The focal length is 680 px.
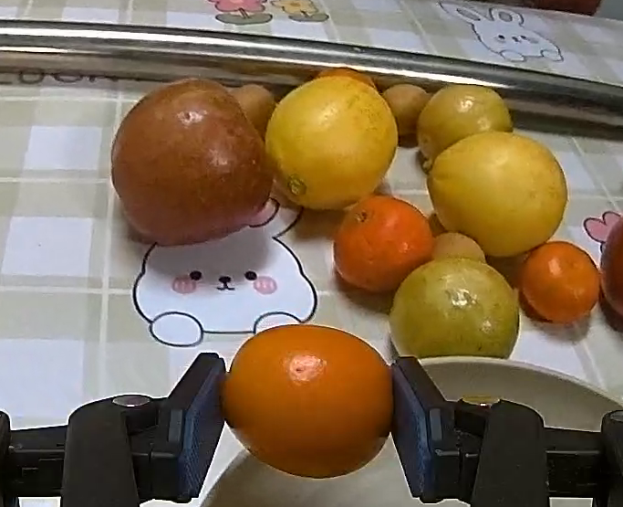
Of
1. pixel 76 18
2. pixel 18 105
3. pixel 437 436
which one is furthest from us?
pixel 76 18

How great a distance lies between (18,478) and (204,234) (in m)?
0.166

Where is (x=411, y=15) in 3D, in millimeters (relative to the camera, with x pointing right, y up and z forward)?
(73, 171, 468)

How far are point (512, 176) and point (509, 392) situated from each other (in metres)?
0.093

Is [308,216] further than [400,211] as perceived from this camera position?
Yes

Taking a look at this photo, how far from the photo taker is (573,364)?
27.1 cm

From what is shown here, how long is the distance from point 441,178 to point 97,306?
0.151 metres

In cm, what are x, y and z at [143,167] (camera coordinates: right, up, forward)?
(-6.1, 3.1, 23.9)

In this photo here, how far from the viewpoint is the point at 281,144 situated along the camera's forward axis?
0.904 ft

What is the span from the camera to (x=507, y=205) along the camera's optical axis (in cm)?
27.3

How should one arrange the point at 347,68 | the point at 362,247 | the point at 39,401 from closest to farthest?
the point at 39,401, the point at 362,247, the point at 347,68

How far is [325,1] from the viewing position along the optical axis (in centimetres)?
45.9

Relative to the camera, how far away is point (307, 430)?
0.422 ft

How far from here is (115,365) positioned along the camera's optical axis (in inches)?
9.09

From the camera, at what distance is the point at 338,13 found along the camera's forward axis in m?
0.449

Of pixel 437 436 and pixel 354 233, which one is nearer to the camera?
pixel 437 436

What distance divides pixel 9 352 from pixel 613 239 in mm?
254

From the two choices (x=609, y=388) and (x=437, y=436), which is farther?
(x=609, y=388)

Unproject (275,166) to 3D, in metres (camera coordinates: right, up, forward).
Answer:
(-0.015, 0.036, 0.278)

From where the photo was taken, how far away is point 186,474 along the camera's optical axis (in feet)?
0.334

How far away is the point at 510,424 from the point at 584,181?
30.1 cm

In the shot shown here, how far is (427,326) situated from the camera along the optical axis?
0.234 metres

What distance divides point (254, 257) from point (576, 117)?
0.760ft
